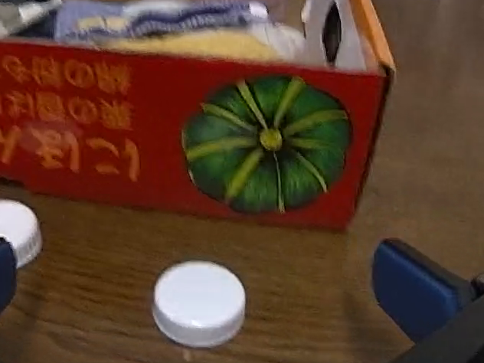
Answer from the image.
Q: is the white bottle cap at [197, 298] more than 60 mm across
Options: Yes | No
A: No
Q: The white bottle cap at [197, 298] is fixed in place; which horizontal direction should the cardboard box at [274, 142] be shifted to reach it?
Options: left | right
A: left
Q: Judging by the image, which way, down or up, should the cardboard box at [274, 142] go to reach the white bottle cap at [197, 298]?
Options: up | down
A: down
